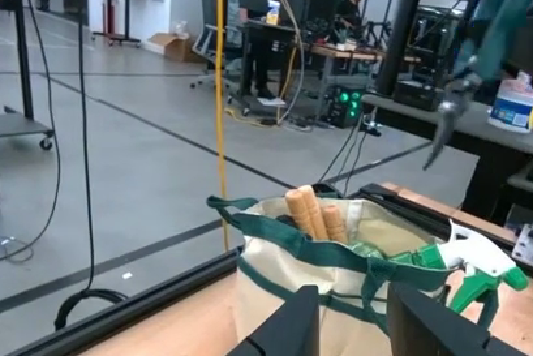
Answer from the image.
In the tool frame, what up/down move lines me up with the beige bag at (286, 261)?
down by 90 mm
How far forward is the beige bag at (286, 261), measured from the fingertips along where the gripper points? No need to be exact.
about 216 mm
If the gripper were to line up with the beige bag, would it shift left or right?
left
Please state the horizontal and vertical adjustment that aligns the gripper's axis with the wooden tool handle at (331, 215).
right by 9 mm and down by 82 mm
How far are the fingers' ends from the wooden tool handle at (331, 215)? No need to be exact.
about 317 mm
